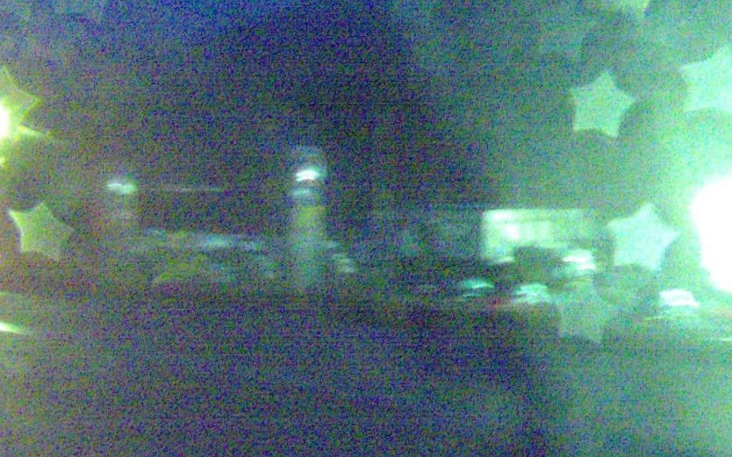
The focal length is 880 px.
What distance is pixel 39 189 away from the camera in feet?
231

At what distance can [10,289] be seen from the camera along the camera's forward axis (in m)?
13.5

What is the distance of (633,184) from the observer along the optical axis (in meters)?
52.3

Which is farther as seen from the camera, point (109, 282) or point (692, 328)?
point (109, 282)

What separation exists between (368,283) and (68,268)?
633 cm

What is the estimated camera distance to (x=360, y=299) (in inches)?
458

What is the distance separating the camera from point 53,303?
459 inches

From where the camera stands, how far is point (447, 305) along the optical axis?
10.7 metres

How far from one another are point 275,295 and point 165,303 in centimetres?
202

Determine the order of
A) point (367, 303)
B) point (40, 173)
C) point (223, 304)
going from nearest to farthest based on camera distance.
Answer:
point (367, 303), point (223, 304), point (40, 173)

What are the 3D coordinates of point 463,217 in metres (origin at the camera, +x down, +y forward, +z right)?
(-0.87, 73.23, 8.10)

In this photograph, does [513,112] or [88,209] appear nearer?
[513,112]

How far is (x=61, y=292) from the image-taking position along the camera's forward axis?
525 inches

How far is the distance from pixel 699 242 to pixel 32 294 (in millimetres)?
44720

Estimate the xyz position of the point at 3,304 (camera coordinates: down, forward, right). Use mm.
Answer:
(933, 11065, -4591)

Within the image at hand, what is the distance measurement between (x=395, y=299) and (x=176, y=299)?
333cm

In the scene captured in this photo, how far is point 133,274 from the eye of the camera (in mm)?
15704

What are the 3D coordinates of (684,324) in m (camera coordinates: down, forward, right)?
(1.03, 9.81, 3.51)

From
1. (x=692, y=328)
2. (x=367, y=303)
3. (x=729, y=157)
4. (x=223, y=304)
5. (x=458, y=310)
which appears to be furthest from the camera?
(x=729, y=157)

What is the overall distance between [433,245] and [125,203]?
3683cm

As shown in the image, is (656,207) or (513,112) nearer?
(513,112)

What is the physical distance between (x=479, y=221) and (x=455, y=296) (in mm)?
62127

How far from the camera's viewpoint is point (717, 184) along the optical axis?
164 ft
